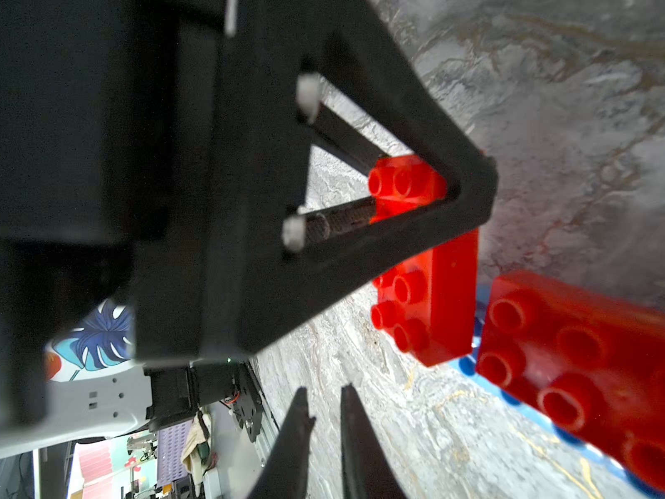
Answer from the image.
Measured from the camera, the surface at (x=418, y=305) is 10.3 centimetres away.
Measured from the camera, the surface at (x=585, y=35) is 9.3 centimetres away.
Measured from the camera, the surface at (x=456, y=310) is 10.3 centimetres away.
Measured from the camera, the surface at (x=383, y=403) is 18.3 centimetres away.
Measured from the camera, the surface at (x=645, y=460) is 6.4 centimetres away.
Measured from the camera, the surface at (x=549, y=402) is 7.8 centimetres away.
